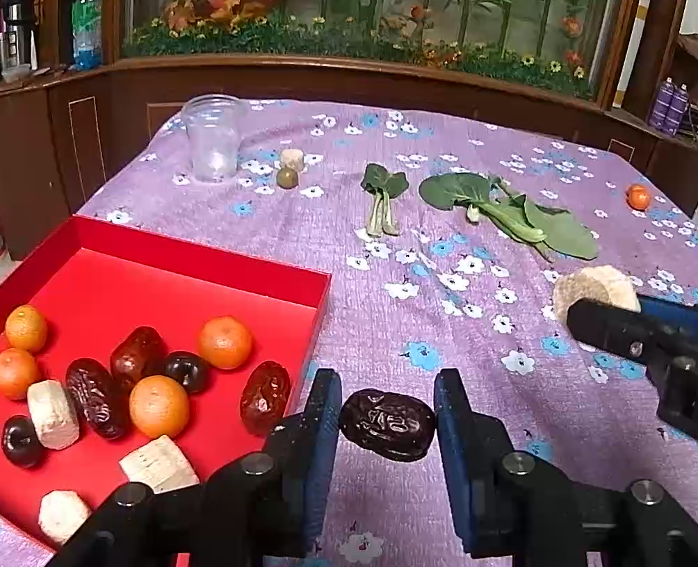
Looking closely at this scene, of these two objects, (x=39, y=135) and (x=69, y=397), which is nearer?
(x=69, y=397)

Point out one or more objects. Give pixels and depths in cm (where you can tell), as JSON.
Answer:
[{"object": "loose orange", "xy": [638, 196], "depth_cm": 54.0}, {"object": "dark date", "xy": [388, 424], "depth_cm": 11.0}, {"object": "small green fruit", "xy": [287, 177], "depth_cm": 46.0}, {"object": "clear jar", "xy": [213, 146]}, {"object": "red tray", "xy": [223, 264], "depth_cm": 31.0}]

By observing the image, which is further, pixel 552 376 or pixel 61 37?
pixel 61 37

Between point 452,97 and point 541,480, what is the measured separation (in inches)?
56.20

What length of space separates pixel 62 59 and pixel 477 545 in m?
1.71

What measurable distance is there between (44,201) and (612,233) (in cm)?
172.3

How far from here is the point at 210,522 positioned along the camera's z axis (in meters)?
0.06

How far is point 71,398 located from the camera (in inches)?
7.90

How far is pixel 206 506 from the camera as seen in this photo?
0.07 metres

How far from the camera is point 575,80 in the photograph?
129.5 cm

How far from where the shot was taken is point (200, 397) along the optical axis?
242 mm

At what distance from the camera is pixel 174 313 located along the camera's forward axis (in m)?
0.29

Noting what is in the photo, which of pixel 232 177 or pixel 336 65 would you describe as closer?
pixel 232 177

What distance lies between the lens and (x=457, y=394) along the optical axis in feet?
0.35

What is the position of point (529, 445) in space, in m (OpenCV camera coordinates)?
(0.109, 0.101, 0.234)

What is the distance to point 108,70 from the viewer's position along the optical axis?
1.15m

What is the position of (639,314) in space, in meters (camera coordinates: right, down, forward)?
(0.104, 0.012, 0.129)

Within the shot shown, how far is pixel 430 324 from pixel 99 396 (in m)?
0.23
